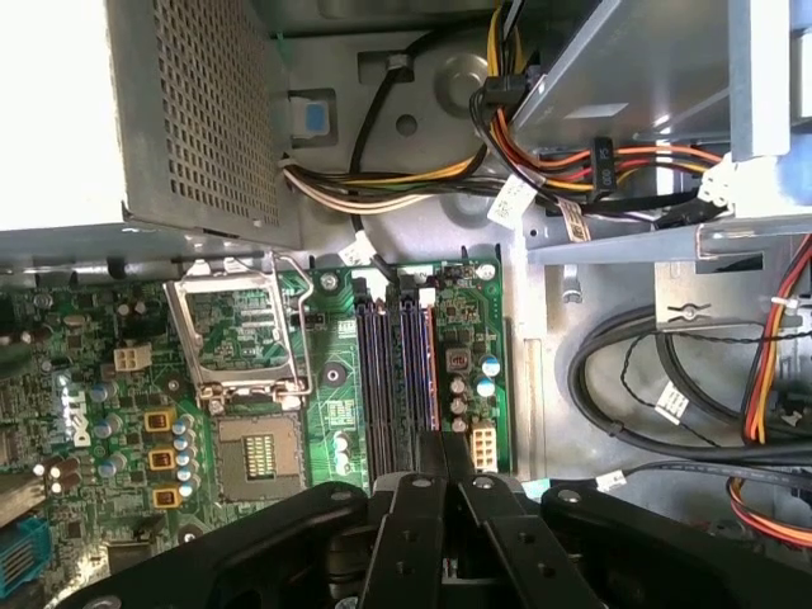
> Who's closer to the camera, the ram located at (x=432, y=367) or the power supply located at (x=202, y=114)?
Going with the power supply.
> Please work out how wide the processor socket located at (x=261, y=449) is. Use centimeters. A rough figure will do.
The processor socket located at (x=261, y=449): about 4 cm.
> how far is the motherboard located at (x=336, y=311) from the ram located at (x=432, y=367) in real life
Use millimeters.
Estimated: 56 mm.
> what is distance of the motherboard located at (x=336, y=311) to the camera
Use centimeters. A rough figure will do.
23 cm, roughly.
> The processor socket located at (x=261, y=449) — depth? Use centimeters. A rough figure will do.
Approximately 23 cm.
